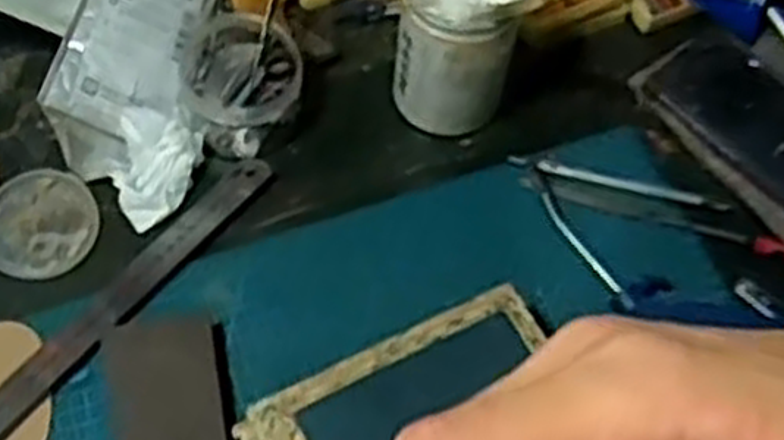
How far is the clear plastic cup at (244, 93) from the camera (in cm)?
78.1
